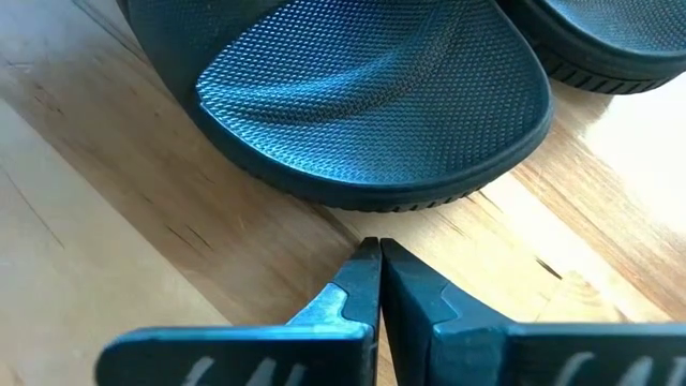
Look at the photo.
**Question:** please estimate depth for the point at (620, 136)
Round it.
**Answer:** Estimated at 14 cm.

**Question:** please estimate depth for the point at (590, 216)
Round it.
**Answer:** Estimated at 13 cm.

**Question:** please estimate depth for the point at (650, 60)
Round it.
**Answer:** Estimated at 11 cm.

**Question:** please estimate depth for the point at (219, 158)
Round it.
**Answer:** Estimated at 11 cm.

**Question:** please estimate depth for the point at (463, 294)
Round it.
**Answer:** Estimated at 7 cm.

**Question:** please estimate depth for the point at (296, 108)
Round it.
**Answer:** Estimated at 10 cm.

